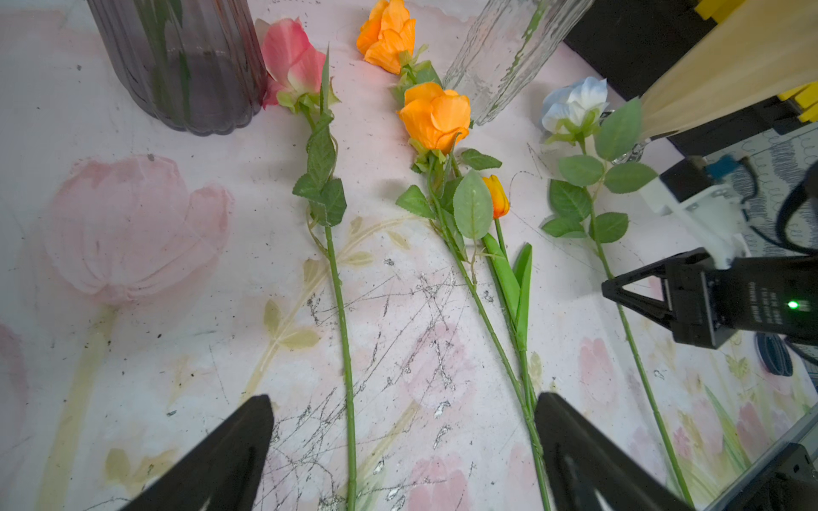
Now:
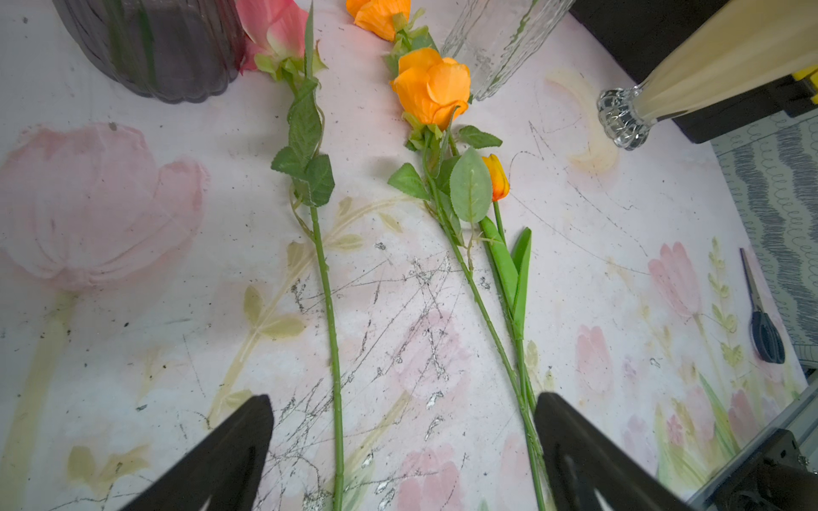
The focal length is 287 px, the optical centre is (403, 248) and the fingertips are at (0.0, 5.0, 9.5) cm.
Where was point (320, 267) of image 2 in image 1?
[333, 282]
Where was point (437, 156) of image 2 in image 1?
[441, 178]
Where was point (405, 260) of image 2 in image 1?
[412, 275]
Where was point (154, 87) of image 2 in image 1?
[188, 122]
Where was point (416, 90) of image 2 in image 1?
[421, 119]
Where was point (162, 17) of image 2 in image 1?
[200, 61]
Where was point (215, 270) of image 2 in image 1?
[238, 285]
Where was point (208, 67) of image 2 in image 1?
[235, 103]
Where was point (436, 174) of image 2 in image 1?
[440, 194]
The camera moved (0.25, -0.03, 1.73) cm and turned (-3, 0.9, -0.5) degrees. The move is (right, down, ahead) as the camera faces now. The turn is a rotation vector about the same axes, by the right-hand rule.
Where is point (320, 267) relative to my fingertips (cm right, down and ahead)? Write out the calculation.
Match in image 1: (333, 282)
Lens distortion: small
Corrected for the turn = (333, 282) rotated by (3, -0.9, 0.5) degrees = (328, 266)
Parallax in x = 328 − 320 = 8 px, too small to triangulate
Estimated depth ≈ 23.1 cm
Right of the camera = (x − centre x) × depth / focal length = (320 − 403) × 23.1 / 287 = -6.7 cm
Down from the camera = (y − centre y) × depth / focal length = (267 − 248) × 23.1 / 287 = 1.5 cm
Offset = (right, down, depth) − fingertips = (-6.7, 1.5, 23.1) − (0.0, 5.0, 9.5) = (-6.7, -3.5, 13.6) cm
Between the fingers? no
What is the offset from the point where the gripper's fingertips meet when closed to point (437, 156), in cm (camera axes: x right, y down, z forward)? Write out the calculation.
Match in image 1: (441, 178)
Lens distortion: small
Corrected for the turn = (441, 178) rotated by (3, -0.9, 0.5) degrees = (438, 162)
Parallax in y = 162 − 156 = 6 px, too small to triangulate
Estimated depth ≈ 27.5 cm
Right of the camera ≈ 3.2 cm
Down from the camera ≈ -8.2 cm
Offset = (right, down, depth) − fingertips = (3.2, -8.2, 27.5) − (0.0, 5.0, 9.5) = (3.2, -13.2, 18.0) cm
Between the fingers? no
